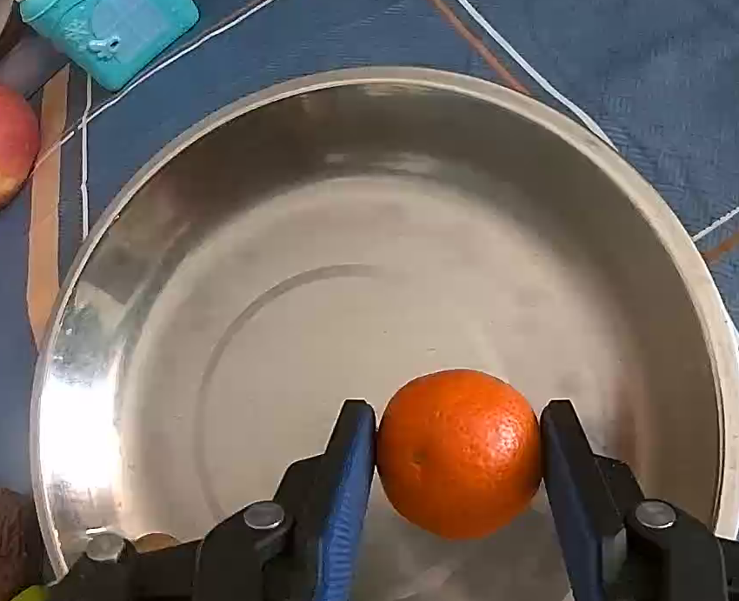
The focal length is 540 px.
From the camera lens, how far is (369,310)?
0.180 m

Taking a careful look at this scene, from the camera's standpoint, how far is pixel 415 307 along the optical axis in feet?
0.573

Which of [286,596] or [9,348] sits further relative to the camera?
[9,348]

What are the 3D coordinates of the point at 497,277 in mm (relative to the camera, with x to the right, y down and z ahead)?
(41, -7, 167)

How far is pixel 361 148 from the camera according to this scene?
18.4 centimetres

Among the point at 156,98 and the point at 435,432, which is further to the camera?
the point at 156,98

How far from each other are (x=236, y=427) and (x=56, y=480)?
0.078 meters

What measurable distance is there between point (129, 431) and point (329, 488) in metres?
0.138

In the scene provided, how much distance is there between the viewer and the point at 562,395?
150mm

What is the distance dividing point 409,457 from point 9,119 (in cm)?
29.4

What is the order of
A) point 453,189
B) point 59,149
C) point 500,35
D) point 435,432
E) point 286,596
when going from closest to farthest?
1. point 286,596
2. point 435,432
3. point 453,189
4. point 500,35
5. point 59,149

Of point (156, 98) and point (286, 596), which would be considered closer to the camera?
point (286, 596)

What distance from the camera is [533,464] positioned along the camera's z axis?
0.106m

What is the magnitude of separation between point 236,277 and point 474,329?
92 mm

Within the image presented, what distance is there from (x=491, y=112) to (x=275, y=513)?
0.128m

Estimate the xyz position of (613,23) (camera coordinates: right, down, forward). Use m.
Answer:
(0.098, -0.116, 0.183)

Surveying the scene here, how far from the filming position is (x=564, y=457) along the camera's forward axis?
0.301 feet

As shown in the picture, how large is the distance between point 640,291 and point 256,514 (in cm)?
11.4

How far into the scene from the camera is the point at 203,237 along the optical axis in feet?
0.663

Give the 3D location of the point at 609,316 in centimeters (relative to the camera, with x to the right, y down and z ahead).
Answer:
(7.0, 0.5, 14.6)

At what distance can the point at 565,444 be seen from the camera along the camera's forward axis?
0.095 m

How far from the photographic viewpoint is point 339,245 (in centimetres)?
18.9

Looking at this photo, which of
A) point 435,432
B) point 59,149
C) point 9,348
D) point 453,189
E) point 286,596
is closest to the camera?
point 286,596
